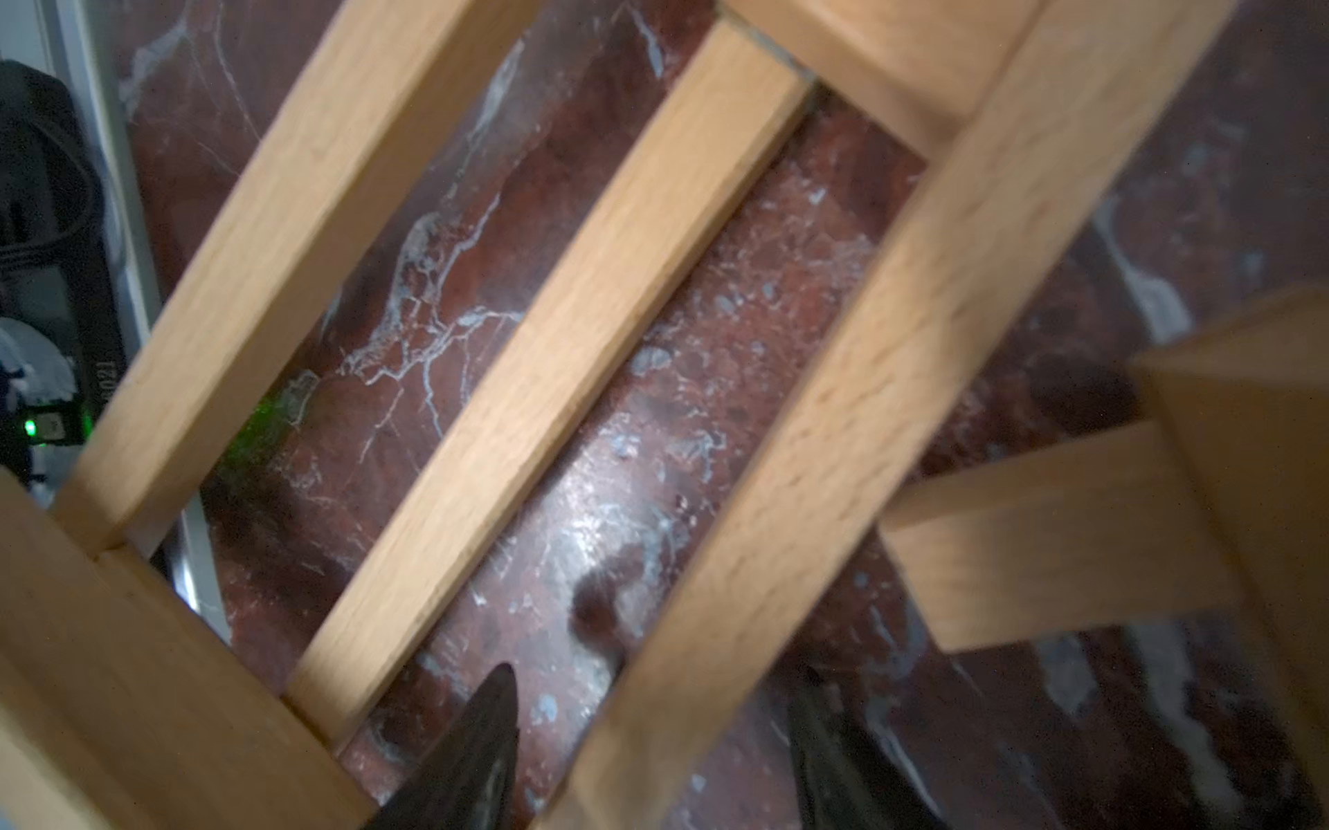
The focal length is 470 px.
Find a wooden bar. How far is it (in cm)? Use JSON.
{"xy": [731, 111], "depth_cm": 8.2}
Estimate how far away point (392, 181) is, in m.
0.089
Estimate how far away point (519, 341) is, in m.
0.095
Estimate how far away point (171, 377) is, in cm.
9.9
